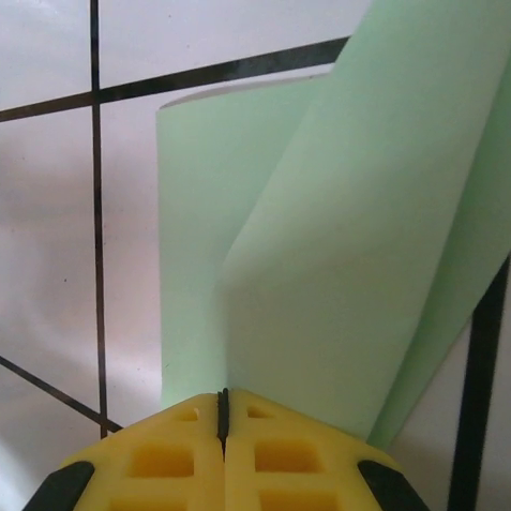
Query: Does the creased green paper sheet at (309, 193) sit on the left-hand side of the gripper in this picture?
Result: no
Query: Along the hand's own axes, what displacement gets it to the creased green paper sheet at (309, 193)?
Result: 0.6 inches right, 1.9 inches up, 0.2 inches forward
